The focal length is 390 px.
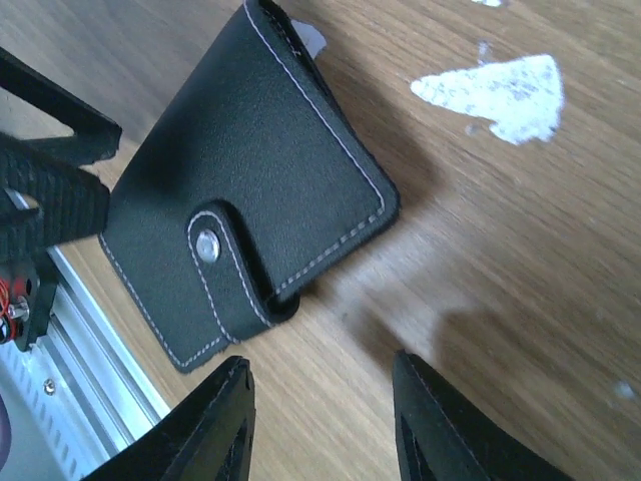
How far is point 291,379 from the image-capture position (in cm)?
13.2

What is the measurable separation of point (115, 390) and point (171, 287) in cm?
11.0

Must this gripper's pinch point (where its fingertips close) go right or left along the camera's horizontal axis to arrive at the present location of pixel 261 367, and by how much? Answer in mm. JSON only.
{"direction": "left", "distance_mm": 22}

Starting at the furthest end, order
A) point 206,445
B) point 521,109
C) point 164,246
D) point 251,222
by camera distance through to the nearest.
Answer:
point 164,246
point 251,222
point 521,109
point 206,445

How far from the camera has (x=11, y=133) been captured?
0.239m

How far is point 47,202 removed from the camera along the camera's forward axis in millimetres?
97

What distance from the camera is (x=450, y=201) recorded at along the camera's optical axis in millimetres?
96

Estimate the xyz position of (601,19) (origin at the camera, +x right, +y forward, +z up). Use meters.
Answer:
(0.055, 0.076, 0.043)

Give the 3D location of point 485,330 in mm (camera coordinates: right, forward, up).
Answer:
(40, 95, -21)

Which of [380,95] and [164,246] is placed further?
[164,246]

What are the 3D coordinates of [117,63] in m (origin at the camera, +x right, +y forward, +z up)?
(-0.088, 0.167, 0.077)

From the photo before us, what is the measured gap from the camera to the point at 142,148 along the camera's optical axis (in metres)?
0.137

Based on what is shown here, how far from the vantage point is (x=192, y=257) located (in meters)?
0.119

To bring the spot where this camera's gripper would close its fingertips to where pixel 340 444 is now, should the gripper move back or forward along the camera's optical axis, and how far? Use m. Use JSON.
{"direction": "forward", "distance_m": 0.028}

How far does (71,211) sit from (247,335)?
0.190 feet

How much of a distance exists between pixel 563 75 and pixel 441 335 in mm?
65

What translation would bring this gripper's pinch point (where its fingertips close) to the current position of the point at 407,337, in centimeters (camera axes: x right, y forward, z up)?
(2.3, 1.1, 0.7)

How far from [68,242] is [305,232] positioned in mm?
65

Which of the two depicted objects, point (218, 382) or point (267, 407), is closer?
point (218, 382)

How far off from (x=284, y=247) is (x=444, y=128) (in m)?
0.050

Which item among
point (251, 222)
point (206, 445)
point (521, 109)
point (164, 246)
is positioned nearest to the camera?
point (206, 445)

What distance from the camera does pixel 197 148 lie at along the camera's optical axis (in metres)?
0.117

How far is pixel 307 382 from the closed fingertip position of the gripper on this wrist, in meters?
0.036

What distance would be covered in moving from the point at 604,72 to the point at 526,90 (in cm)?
1.4

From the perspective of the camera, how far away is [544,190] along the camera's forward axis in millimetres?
85

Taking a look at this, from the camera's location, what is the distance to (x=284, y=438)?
0.137 m
